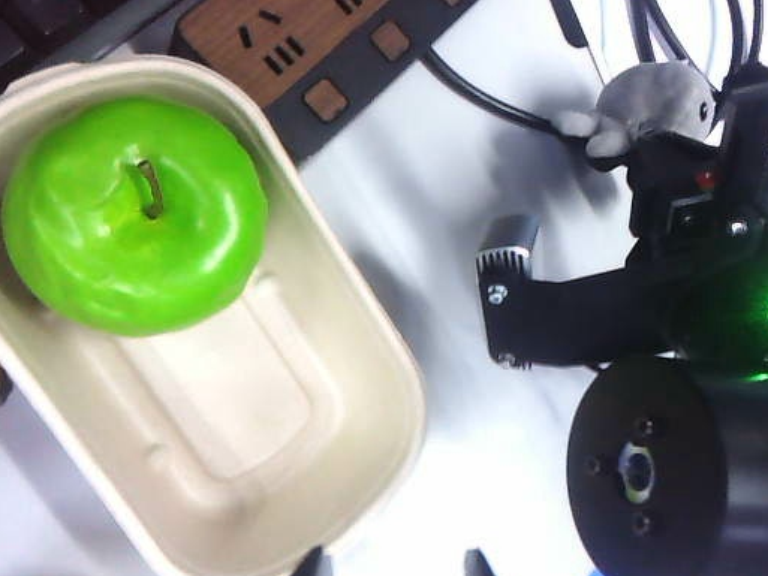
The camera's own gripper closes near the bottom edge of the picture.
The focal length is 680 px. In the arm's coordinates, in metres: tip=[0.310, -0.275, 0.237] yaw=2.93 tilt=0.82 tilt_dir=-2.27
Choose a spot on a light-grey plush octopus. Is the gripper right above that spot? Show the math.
Light-grey plush octopus: at (654, 99)
Where the gripper would land: (204, 462)
Offset right in the picture ≈ 0.177 m
Offset up in the picture ≈ 0.172 m
Picture right, in the arm's axes = (cos(yaw), sin(yaw)) = (cos(2.93), sin(2.93)) = (-0.978, 0.210)
Picture up, in the arm's axes = (-sin(yaw), cos(yaw)) = (-0.210, -0.978)
Move = offset right × picture right + offset up × picture up = 0.177 × (-0.978, 0.210) + 0.172 × (-0.210, -0.978) = (-0.209, -0.131) m
Goal = tip + move = (0.310, -0.275) + (-0.209, -0.131) = (0.101, -0.406) m
Length of the move = √((-0.209)² + (-0.131)²) = 0.247 m
Lined up (within 0.02 m)? 0.247 ≥ 0.02, so no
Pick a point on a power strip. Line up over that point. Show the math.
Power strip: at (345, 17)
Where the gripper would land: (204, 462)
Offset right in the picture ≈ 0.032 m
Offset up in the picture ≈ 0.185 m
Picture right, in the arm's axes = (cos(yaw), sin(yaw)) = (cos(2.93), sin(2.93)) = (-0.978, 0.210)
Picture up, in the arm's axes = (-sin(yaw), cos(yaw)) = (-0.210, -0.978)
Move = offset right × picture right + offset up × picture up = 0.032 × (-0.978, 0.210) + 0.185 × (-0.210, -0.978) = (-0.070, -0.174) m
Goal = tip + move = (0.310, -0.275) + (-0.070, -0.174) = (0.240, -0.449) m
Length of the move = √((-0.070)² + (-0.174)²) = 0.188 m
Lined up before moving (within 0.02 m)? 0.188 ≥ 0.02, so no
